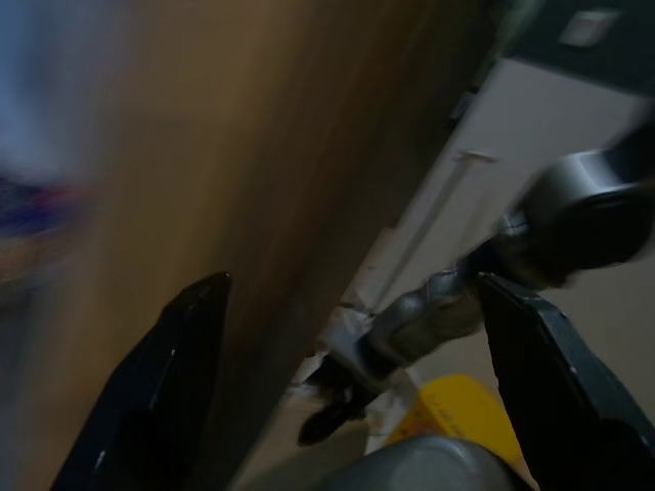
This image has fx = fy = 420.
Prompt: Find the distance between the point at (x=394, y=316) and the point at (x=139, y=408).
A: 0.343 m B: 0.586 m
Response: A: 0.343 m

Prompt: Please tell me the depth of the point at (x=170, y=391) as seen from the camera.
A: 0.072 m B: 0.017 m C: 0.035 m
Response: A: 0.072 m

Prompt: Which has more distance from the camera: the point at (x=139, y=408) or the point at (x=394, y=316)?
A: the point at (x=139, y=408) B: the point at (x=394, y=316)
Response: B: the point at (x=394, y=316)

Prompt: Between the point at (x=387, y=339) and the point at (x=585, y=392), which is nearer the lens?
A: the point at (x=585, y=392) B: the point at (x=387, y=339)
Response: A: the point at (x=585, y=392)

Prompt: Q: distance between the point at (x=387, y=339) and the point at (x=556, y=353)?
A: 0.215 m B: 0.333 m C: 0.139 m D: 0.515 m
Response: B: 0.333 m

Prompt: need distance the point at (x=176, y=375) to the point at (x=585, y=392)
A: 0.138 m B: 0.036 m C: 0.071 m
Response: C: 0.071 m

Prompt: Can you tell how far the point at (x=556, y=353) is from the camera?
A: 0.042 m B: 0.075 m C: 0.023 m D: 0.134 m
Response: B: 0.075 m

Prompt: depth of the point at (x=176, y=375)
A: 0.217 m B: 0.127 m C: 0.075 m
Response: C: 0.075 m

